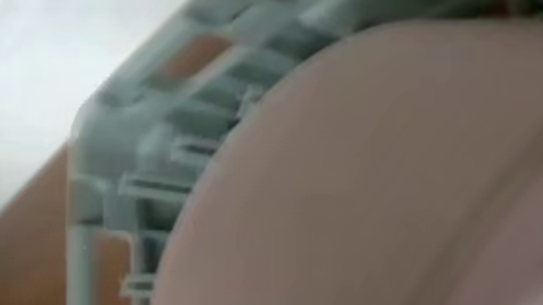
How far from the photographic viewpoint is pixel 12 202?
2.670 feet

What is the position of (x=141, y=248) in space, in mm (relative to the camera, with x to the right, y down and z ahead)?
(-78, 57, 363)

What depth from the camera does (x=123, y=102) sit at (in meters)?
0.351

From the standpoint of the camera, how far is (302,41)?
29.5cm

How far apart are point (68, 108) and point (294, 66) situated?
36.0cm

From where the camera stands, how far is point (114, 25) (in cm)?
49.7

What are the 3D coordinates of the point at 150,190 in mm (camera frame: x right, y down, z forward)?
(-75, 24, 381)

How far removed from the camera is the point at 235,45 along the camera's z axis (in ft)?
0.976

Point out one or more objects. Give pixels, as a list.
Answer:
- pale bowl (424, 246)

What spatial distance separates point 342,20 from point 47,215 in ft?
1.707

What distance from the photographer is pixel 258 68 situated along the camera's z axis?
1.035 ft

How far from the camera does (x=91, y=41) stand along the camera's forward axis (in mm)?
512

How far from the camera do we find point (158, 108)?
1.152 ft

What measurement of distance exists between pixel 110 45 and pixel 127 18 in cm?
4.2

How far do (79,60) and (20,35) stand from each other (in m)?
0.055
